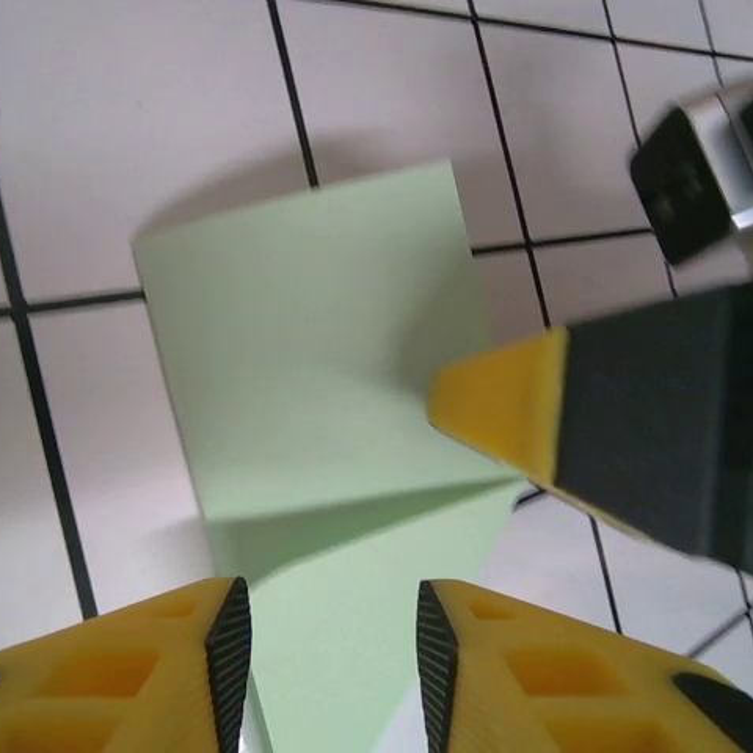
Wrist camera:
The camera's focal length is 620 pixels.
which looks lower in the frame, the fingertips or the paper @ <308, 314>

the fingertips

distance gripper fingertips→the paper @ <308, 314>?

11.6 cm

